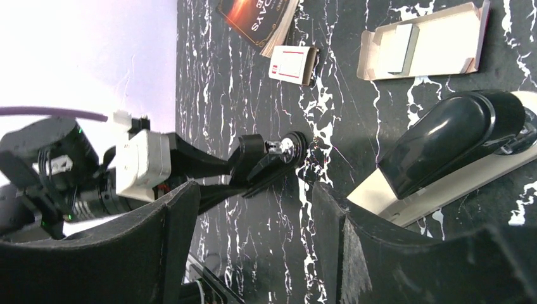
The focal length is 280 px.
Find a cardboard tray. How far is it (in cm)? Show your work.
Pixel: (443, 38)
Opposite edges: (361, 45), (484, 36)
Size in the image = sqrt((484 - 361)**2 + (45 - 36)**2) = 123 px
Physical size ~ 8.3 cm
Depth = focal length * physical size / size in the image = 280 * 8.3 / 123 = 18.9 cm
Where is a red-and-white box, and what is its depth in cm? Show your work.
Pixel: (291, 64)
Opposite edges: (290, 82), (296, 46)
Size in the image = sqrt((296 - 290)**2 + (82 - 46)**2) = 36 px
Physical size ~ 3.8 cm
Depth = focal length * physical size / size in the image = 280 * 3.8 / 36 = 29.6 cm
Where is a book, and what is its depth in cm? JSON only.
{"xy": [256, 16], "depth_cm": 36.3}
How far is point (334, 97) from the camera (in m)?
0.263
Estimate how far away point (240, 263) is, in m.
0.425
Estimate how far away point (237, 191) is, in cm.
35.8
